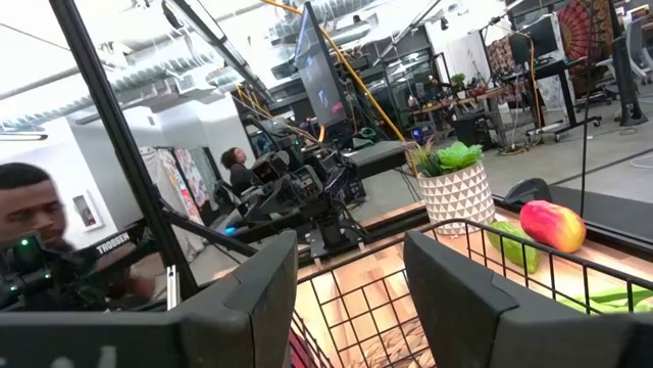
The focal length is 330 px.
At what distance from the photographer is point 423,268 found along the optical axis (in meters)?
0.090

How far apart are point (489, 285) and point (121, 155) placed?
77.8 cm

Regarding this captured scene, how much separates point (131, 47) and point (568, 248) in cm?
562.2

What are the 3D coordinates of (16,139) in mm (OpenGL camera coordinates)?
(-4344, 669, -4627)

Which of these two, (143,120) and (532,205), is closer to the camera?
(532,205)

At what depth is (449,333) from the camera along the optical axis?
7.8cm

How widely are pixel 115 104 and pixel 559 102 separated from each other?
5389 millimetres

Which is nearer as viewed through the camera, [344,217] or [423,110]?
[344,217]

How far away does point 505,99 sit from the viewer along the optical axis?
188.56 inches

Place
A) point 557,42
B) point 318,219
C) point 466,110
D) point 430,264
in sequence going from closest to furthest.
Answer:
point 430,264 → point 318,219 → point 557,42 → point 466,110

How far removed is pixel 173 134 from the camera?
544.0 centimetres

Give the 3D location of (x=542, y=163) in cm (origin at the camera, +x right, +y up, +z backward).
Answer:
(242.2, 26.4, -363.4)

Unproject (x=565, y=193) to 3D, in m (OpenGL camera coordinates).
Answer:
(1.989, -0.056, -2.690)

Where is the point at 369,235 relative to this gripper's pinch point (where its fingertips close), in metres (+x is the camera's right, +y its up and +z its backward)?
(0.096, -0.095, -0.661)

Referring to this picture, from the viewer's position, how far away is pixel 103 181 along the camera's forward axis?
5.054m

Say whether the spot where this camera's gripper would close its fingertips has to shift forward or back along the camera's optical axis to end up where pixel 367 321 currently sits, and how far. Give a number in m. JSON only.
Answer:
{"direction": "forward", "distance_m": 0.372}

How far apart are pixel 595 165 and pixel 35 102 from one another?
6.776 m

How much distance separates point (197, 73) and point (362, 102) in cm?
458.7

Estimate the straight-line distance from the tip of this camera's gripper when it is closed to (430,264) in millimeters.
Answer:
29

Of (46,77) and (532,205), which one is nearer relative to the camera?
(532,205)

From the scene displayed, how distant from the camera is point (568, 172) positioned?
3115 millimetres

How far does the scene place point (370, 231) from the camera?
0.817 m

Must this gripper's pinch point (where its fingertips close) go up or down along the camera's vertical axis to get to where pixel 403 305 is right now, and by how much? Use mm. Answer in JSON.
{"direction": "down", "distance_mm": 156}

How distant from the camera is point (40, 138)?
4.730m

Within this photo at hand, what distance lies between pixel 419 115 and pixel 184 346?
582.2 cm

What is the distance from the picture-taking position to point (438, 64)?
18.093 feet

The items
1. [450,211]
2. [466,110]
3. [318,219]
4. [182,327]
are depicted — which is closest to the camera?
[182,327]
